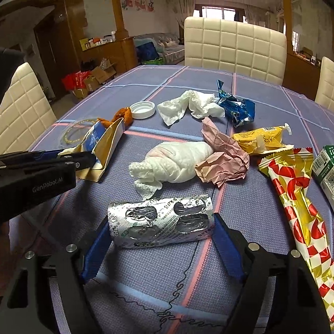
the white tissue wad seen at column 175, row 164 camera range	13.1 centimeters
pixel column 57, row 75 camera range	234.7 centimeters
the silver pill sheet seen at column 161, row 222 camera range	10.0 centimeters
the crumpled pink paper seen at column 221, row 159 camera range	14.0 centimeters
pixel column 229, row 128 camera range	19.6 centimeters
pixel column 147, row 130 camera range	20.3 centimeters
